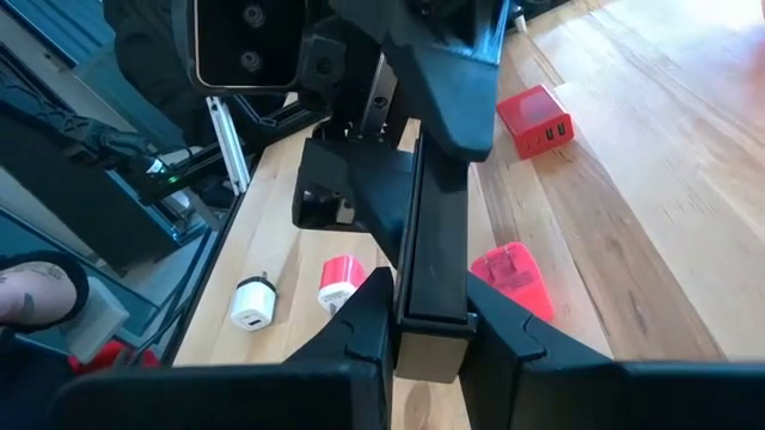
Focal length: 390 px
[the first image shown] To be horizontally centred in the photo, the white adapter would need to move right.
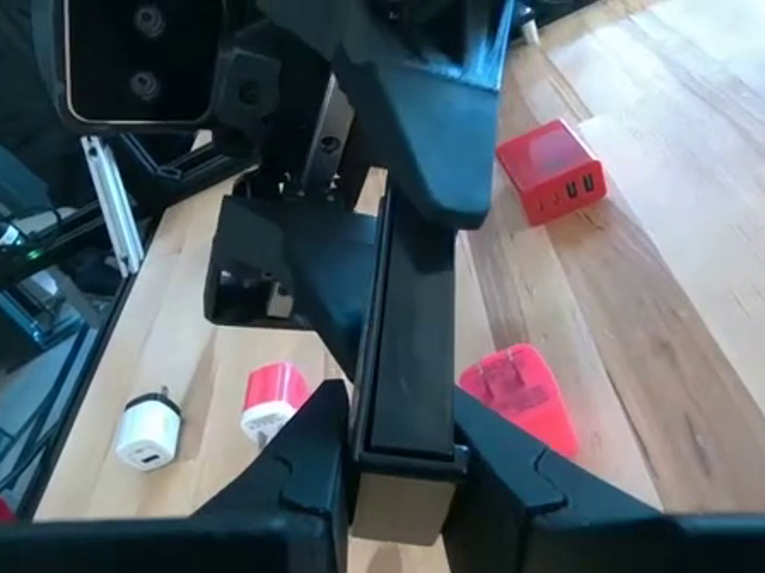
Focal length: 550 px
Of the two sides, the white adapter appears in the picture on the left.
